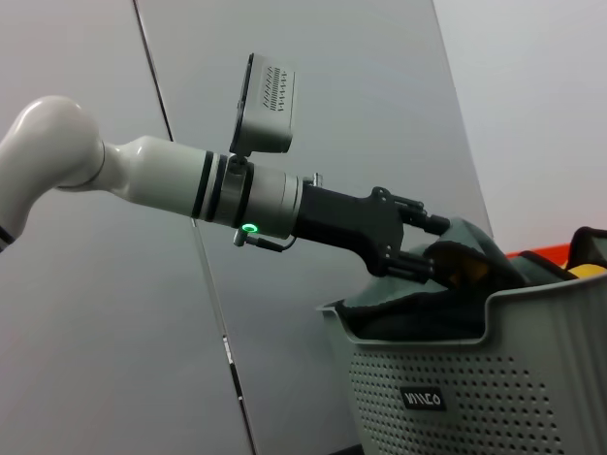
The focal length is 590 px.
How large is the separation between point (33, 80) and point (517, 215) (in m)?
0.608

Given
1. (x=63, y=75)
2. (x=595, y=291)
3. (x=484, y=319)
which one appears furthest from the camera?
(x=63, y=75)

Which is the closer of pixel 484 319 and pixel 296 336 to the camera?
pixel 484 319

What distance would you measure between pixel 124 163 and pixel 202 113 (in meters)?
0.303

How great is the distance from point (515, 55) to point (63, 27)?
53.1 centimetres

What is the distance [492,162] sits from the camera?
79.0cm

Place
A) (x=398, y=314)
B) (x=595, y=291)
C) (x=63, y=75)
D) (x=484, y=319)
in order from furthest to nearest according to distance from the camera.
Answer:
(x=63, y=75) → (x=398, y=314) → (x=484, y=319) → (x=595, y=291)

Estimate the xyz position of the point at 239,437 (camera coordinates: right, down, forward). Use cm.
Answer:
(-7.6, 24.9, 70.1)

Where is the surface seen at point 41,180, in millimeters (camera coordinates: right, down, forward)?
(-176, -31, 398)

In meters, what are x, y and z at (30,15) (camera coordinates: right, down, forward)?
(-0.308, -0.240, 0.672)

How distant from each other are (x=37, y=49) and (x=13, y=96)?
0.197 ft

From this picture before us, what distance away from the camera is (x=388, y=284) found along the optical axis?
0.612 meters

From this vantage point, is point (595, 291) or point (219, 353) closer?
point (595, 291)

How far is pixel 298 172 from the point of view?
2.447 ft

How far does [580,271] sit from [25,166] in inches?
18.89

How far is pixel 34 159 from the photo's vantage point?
391 mm

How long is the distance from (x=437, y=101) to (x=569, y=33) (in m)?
0.206

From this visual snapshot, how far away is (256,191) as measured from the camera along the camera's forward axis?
0.444 m

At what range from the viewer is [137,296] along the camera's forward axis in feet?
2.220

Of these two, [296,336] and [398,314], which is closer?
[398,314]

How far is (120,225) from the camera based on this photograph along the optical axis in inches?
26.73

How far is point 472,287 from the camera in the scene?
1.657 ft

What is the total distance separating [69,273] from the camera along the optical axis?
0.659 m
